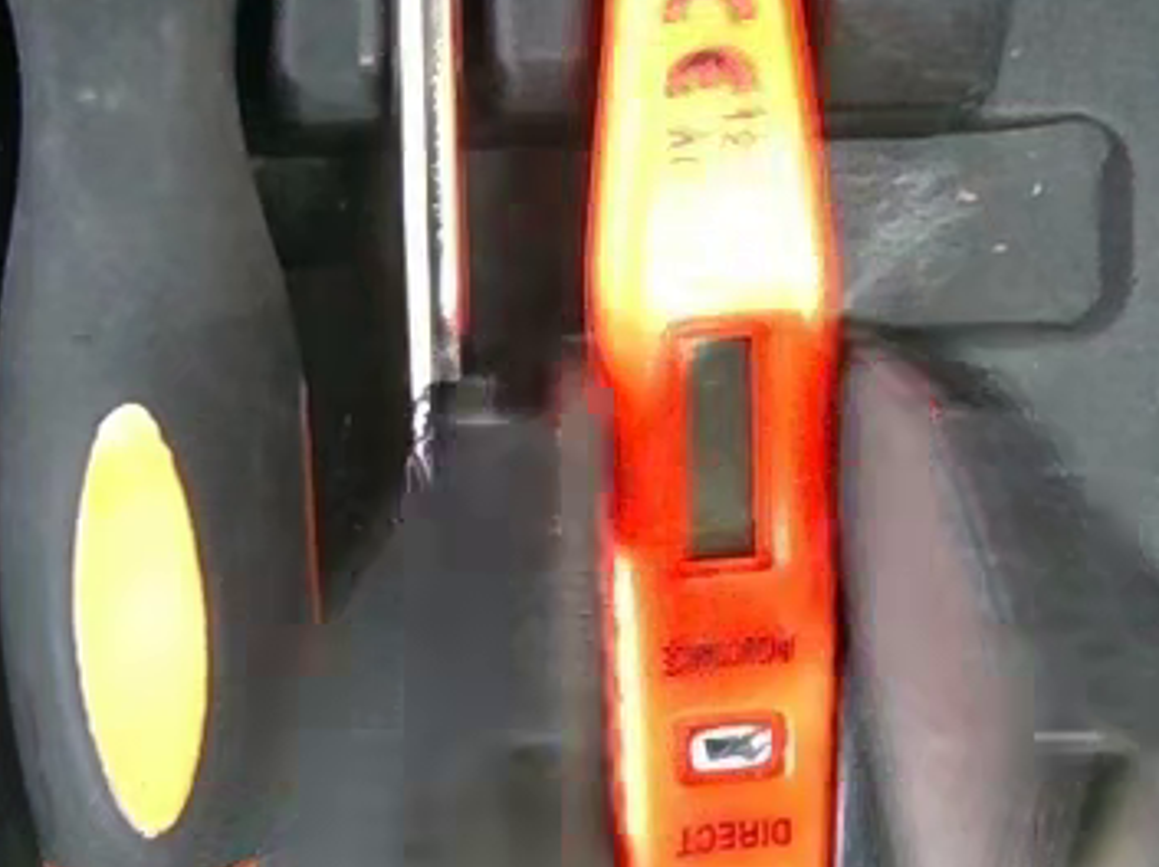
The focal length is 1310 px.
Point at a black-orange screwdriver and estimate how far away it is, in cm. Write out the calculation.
Position in the image: (139, 507)
Opposite edges: (10, 248), (265, 237)
Size in pixels = sqrt((265 - 10)^2 + (248 - 237)^2) = 255 px
Actual size ≈ 1.7 cm
Depth = focal length * actual size / size in pixels = 1310 * 1.7 / 255 = 8.7 cm
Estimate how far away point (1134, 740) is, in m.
0.065
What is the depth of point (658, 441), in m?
0.106
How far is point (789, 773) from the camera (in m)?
0.111
